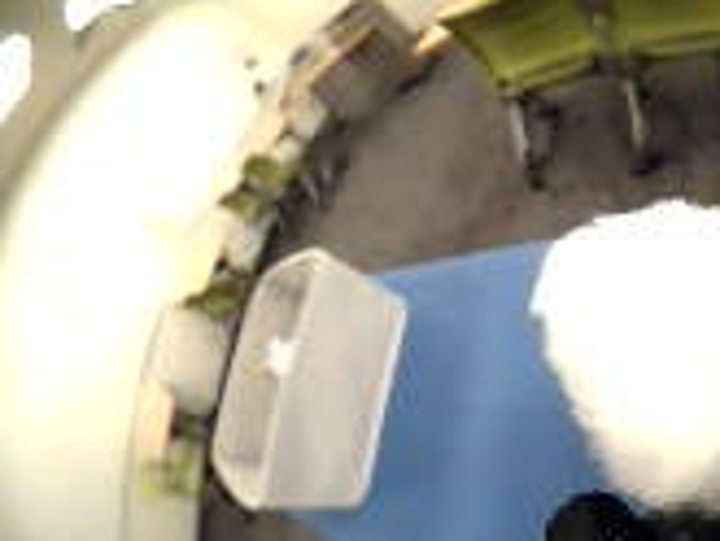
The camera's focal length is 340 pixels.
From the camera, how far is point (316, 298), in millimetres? ~439 millimetres
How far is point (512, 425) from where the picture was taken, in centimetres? ~30.7 centimetres
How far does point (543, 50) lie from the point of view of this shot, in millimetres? ~958 millimetres
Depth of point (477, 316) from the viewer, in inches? ~16.0 inches
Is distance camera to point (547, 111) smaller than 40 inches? no
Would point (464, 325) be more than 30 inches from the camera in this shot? no
